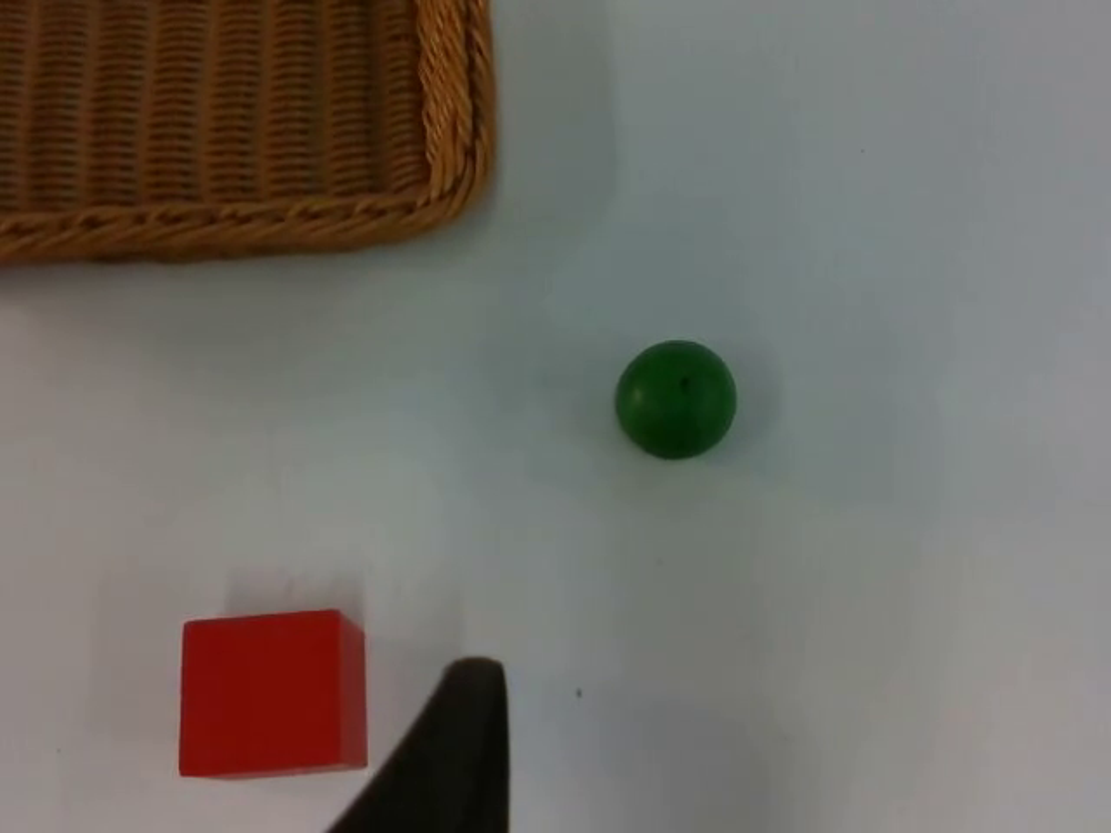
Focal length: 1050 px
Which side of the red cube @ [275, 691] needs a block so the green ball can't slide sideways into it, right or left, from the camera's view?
Right.
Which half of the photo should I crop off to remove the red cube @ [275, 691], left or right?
Left.
